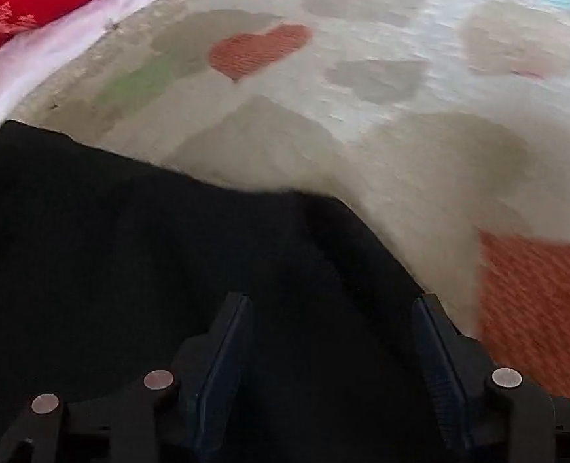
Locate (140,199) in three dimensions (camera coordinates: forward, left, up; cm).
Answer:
(21.2, 8.0, 1.7)

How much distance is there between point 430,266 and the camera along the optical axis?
0.161m

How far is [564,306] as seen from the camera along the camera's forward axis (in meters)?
0.131

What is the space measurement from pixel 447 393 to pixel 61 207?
9.18 inches

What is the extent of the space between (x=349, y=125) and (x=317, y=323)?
125 mm

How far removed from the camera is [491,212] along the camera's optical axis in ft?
0.541

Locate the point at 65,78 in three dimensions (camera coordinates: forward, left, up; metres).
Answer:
(0.411, 0.272, 0.176)

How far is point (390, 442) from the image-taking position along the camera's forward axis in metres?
0.121

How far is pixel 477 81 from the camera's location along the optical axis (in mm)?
223

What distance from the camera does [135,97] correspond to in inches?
12.78

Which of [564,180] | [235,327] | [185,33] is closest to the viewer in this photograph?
[235,327]

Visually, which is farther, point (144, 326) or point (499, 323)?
point (144, 326)

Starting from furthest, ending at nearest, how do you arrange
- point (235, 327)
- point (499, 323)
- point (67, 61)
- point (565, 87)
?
1. point (67, 61)
2. point (565, 87)
3. point (499, 323)
4. point (235, 327)

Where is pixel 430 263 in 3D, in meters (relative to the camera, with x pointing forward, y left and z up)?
(0.162, -0.061, -0.014)

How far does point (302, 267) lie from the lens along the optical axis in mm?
166

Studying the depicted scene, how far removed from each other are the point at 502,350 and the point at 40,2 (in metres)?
0.931

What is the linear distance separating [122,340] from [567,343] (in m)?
0.187

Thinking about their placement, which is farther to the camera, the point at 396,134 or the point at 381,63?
the point at 381,63

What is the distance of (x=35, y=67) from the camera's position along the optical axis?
511mm

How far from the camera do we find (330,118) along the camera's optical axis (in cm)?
23.5

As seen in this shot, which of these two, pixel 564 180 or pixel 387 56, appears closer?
pixel 564 180

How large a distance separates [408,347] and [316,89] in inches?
7.35

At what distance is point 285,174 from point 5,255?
0.621ft
